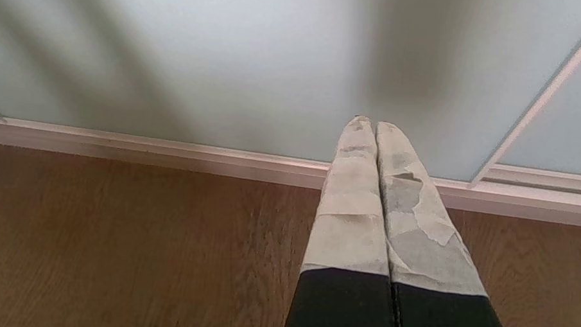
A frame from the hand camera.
In camera coordinates, point (442, 174) has a depth of six hundred forty-seven millimetres.
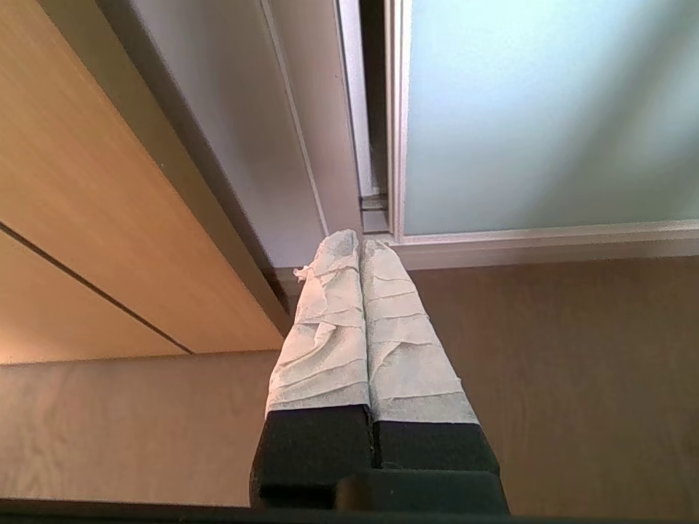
In camera coordinates, point (303, 225) has a depth of six hundred thirty millimetres.
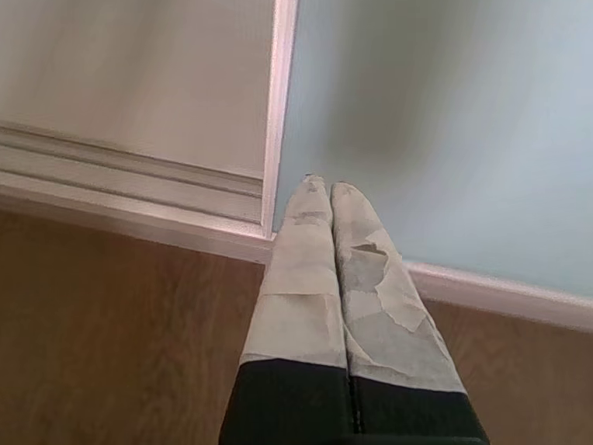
In camera coordinates, point (62, 217) has a depth of seven hundred sixty-five millimetres.
